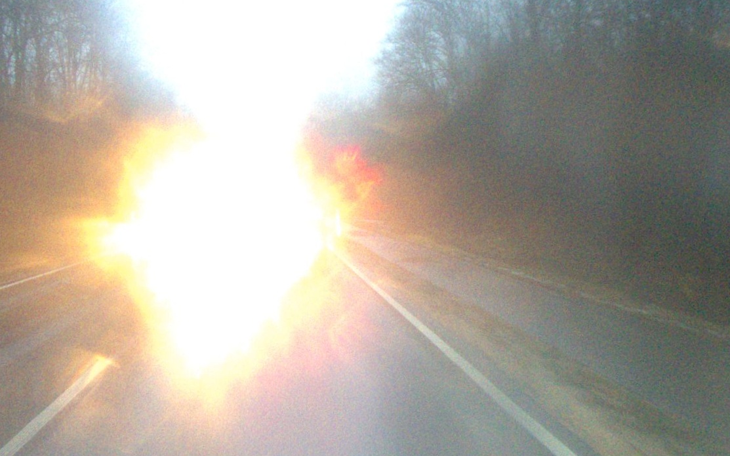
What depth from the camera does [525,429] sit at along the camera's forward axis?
7.57 meters

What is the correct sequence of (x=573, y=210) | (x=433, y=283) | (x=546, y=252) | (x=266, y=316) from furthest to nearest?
(x=546, y=252), (x=573, y=210), (x=266, y=316), (x=433, y=283)

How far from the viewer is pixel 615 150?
93.3 ft

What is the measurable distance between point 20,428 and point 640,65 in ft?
72.6

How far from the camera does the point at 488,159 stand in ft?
190

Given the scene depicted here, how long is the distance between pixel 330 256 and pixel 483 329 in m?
11.2

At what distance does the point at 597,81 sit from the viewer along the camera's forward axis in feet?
102

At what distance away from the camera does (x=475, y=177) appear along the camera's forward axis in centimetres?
5766

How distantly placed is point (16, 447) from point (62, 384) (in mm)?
1994

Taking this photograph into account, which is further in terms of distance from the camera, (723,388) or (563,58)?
(563,58)

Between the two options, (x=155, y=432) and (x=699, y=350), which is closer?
(x=155, y=432)

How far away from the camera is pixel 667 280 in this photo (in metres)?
21.5

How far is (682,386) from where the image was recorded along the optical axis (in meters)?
9.66

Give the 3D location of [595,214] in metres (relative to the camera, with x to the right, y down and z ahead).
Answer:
(7.17, -0.41, 33.55)

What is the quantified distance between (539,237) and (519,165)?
3371mm

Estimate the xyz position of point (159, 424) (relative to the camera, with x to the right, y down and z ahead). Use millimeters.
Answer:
(-1361, 1239, 6971)

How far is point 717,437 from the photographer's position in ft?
25.0

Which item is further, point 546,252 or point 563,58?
point 546,252

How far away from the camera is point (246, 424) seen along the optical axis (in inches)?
284

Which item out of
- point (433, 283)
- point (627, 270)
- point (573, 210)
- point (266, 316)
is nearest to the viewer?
point (433, 283)

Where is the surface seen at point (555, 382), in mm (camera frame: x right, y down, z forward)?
(1655, 1280, 9379)

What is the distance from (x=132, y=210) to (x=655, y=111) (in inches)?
932

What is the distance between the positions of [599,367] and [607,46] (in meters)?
20.1
